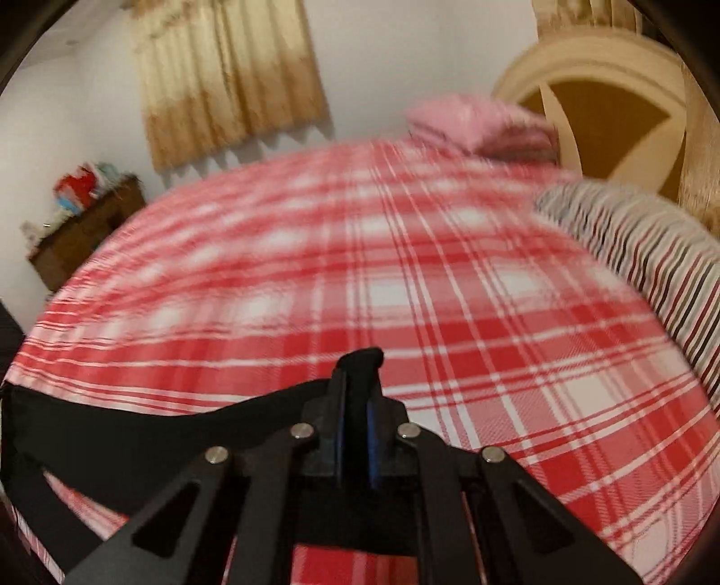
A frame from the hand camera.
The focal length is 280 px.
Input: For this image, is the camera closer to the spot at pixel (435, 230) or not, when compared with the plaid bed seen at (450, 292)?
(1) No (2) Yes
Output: 1
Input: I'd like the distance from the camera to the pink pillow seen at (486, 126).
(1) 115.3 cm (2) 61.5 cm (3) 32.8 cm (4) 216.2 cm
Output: 2
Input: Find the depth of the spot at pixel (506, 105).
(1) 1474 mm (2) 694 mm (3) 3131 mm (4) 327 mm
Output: 2
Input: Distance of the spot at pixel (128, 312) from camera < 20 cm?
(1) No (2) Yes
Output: 1
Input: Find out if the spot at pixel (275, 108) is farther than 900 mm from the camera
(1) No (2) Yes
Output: 2
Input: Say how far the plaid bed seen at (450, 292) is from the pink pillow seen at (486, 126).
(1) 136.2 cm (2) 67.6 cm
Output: 2
